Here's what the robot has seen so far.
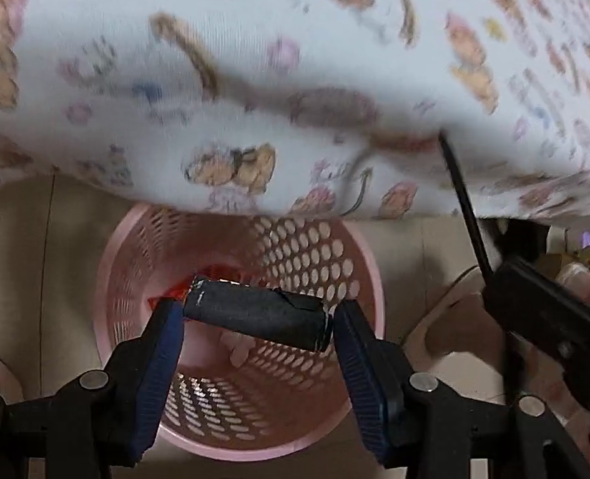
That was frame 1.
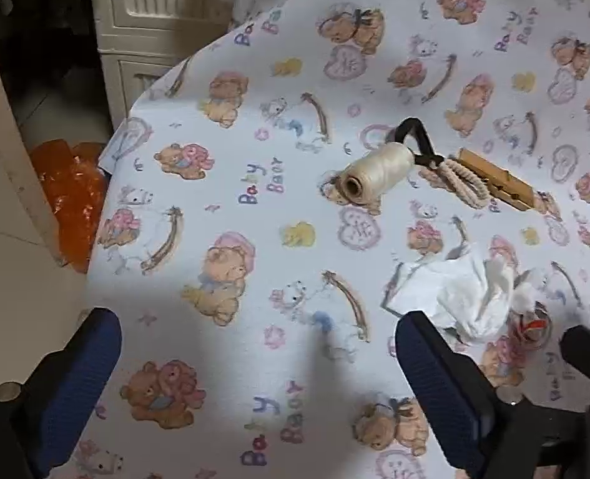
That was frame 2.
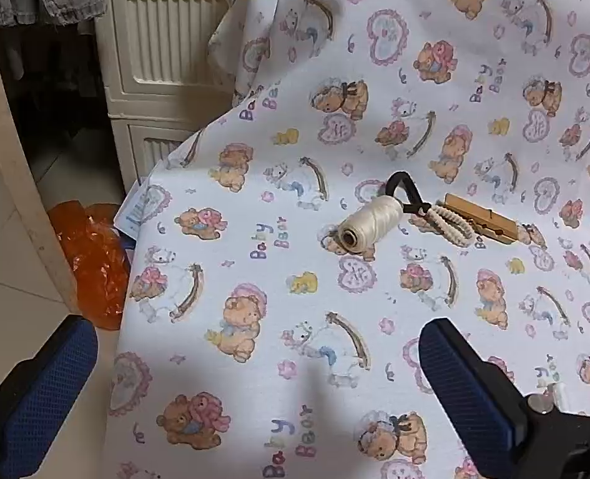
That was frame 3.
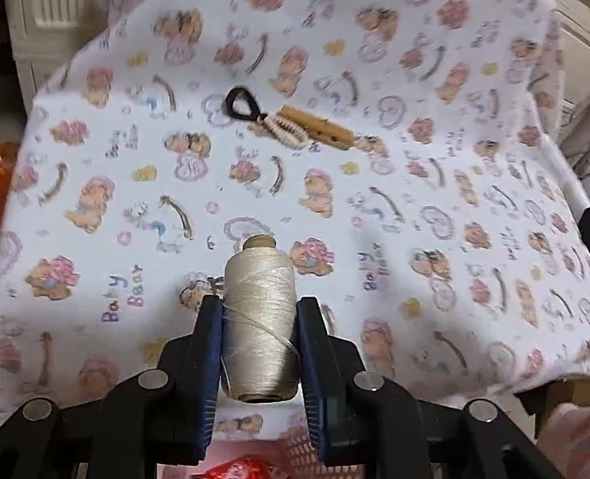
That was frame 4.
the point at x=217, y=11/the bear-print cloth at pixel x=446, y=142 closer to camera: point at x=217, y=11
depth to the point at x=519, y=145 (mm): 410
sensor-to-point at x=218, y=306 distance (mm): 113
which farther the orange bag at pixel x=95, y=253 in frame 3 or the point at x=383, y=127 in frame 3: orange bag at pixel x=95, y=253 in frame 3
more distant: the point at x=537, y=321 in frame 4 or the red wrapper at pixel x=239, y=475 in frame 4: red wrapper at pixel x=239, y=475 in frame 4
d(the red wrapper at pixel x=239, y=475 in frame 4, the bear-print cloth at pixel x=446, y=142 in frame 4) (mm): 539
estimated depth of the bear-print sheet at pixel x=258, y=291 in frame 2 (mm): 176
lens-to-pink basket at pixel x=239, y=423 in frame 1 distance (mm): 323
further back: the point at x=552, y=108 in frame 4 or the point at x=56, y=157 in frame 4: point at x=552, y=108 in frame 4
